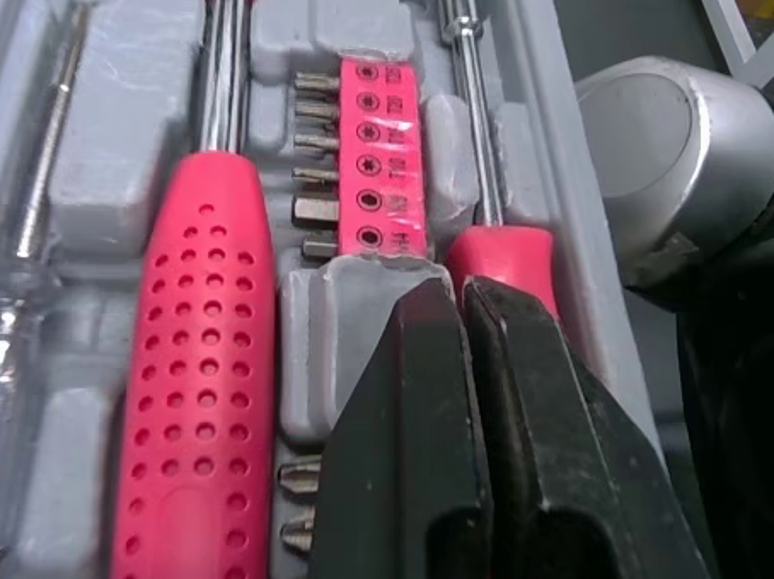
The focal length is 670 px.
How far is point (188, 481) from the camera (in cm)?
8.9
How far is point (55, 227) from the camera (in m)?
0.108
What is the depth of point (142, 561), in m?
0.085
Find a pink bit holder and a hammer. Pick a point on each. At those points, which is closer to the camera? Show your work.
Pink bit holder: at (375, 145), depth ~ 12.5 cm
Hammer: at (205, 334), depth ~ 9.9 cm
Compare the depths: 9.9 < 12.5
Closer to the camera: hammer
